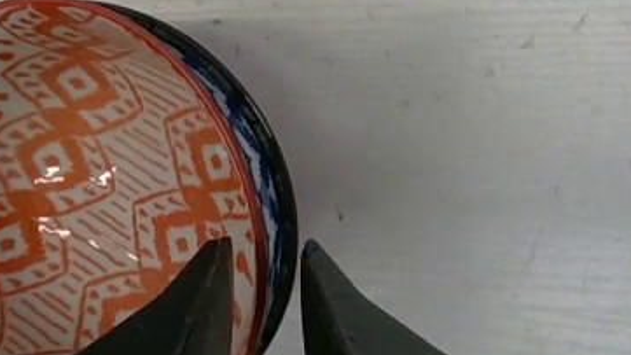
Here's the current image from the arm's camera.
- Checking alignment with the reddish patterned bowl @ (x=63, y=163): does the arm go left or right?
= left
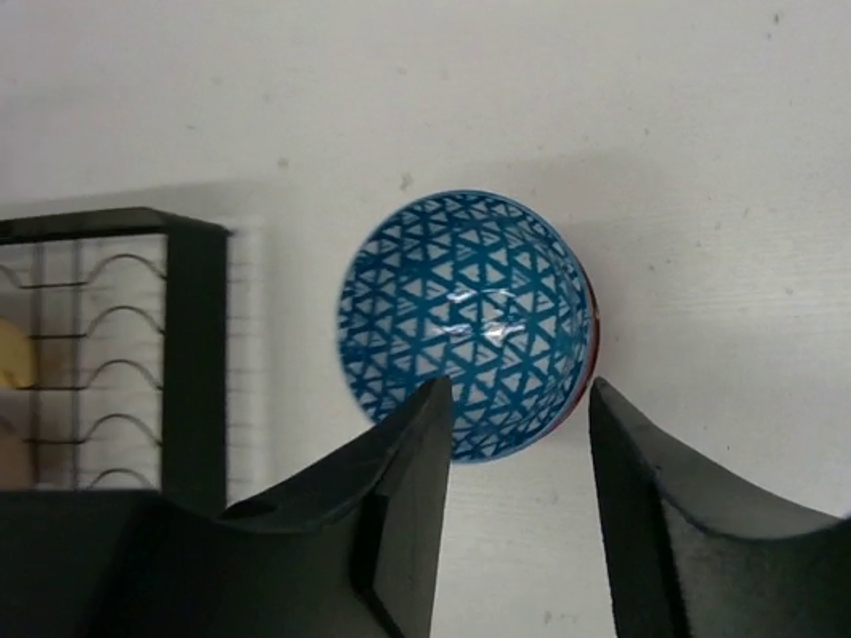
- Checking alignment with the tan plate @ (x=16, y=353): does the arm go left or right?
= left
